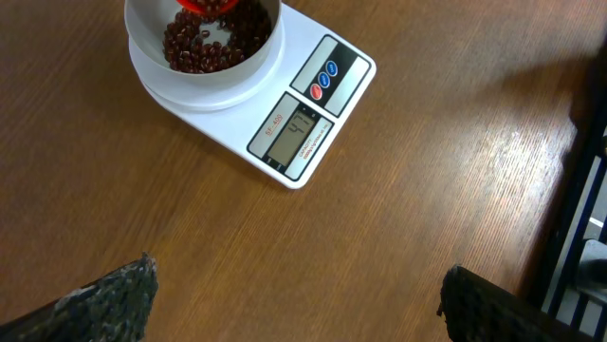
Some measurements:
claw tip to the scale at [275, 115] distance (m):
0.210
